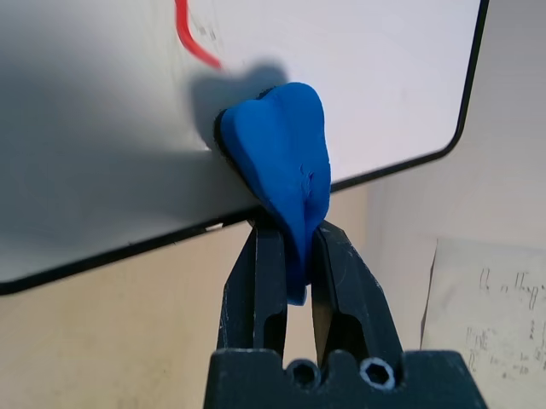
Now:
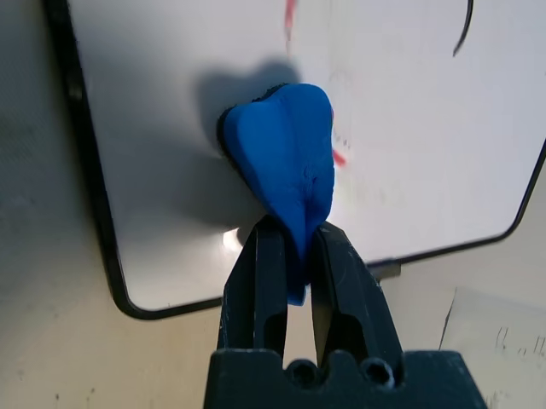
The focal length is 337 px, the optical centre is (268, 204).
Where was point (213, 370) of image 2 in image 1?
on the gripper
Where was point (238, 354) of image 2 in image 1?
on the gripper
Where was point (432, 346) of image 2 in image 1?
[420, 297]
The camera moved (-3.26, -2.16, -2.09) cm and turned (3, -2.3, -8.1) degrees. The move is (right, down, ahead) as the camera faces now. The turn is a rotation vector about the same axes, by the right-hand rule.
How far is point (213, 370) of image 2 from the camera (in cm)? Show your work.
Same point in image 1: it moves with the camera, so can't triangulate
Depth ≈ 5.9 cm
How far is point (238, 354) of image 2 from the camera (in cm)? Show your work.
Same point in image 1: it moves with the camera, so can't triangulate
Depth ≈ 6.1 cm
